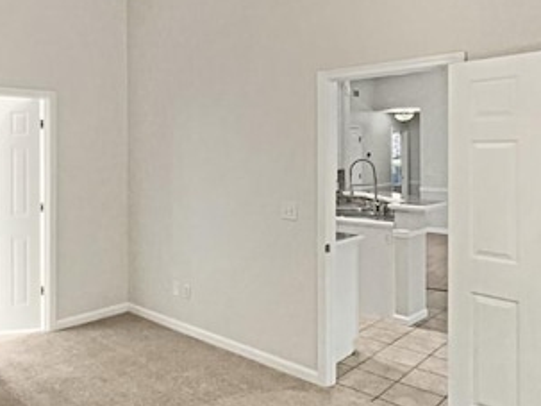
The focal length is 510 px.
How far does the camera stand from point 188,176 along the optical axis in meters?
4.46

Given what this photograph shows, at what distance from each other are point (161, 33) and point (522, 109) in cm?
308

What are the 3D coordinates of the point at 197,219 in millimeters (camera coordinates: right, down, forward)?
(-661, 143, 4407)

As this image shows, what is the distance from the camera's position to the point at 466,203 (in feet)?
9.81

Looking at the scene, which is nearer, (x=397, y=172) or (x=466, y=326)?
(x=466, y=326)

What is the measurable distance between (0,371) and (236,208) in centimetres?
219

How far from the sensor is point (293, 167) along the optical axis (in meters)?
3.77

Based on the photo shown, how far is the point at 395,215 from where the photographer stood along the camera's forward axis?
17.4 ft

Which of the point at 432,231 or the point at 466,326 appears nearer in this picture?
the point at 466,326

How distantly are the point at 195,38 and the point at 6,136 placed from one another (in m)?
1.87

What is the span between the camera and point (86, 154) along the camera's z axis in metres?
4.66

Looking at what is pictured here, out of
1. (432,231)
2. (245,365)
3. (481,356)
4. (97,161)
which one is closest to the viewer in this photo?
(481,356)

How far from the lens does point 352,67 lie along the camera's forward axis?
11.4ft

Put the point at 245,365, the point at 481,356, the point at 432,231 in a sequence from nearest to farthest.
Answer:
the point at 481,356 < the point at 245,365 < the point at 432,231

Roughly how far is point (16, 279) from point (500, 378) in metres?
3.75

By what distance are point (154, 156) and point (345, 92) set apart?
14.8ft

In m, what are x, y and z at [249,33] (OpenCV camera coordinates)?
(-0.20, -1.29, 3.98)

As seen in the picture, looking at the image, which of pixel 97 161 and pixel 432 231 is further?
pixel 432 231

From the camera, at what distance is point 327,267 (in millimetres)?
3638

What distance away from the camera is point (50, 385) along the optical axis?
3292 mm

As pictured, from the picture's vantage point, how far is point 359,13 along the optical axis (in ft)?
11.3

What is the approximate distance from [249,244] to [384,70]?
1.57 m

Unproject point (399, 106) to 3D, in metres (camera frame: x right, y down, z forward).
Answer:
(2.30, -1.81, 10.40)
